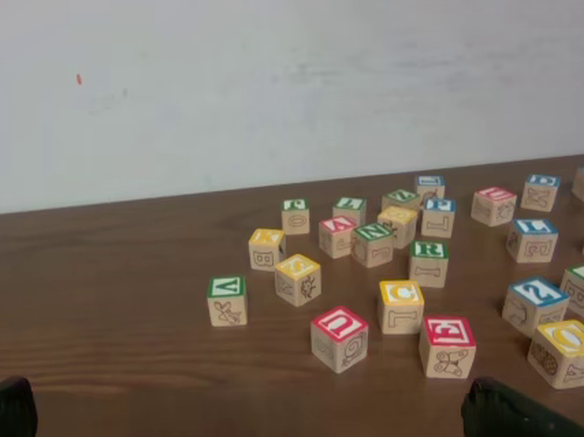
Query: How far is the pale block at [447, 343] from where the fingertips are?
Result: 237mm.
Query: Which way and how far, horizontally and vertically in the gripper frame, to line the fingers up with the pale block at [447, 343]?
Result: 133mm to the right / 112mm down.
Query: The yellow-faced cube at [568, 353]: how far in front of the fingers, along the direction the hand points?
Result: 146mm.
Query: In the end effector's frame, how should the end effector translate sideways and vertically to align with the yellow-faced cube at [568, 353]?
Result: 201mm to the right / 108mm down.
